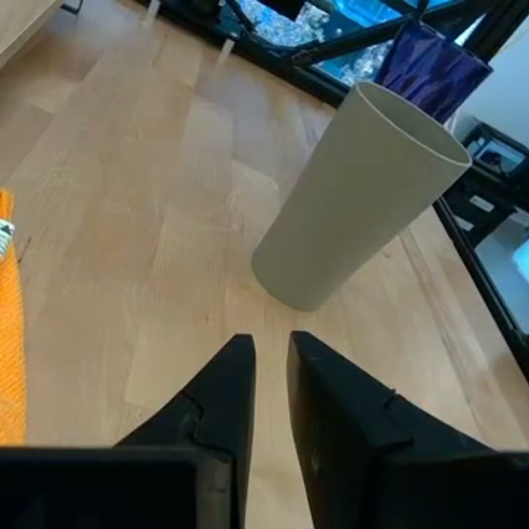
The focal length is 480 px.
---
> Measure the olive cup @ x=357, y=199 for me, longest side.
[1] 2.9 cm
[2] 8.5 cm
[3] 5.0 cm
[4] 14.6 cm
[4]
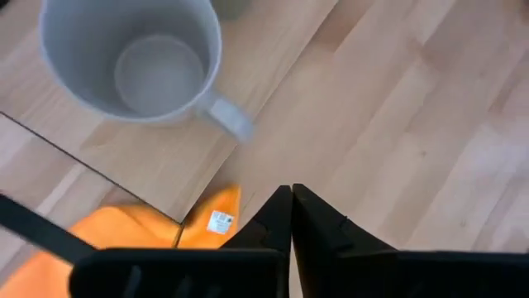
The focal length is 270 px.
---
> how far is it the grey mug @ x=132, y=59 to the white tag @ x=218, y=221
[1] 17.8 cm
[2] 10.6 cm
[1]
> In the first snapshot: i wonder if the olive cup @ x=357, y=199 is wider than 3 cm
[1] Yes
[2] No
[1]
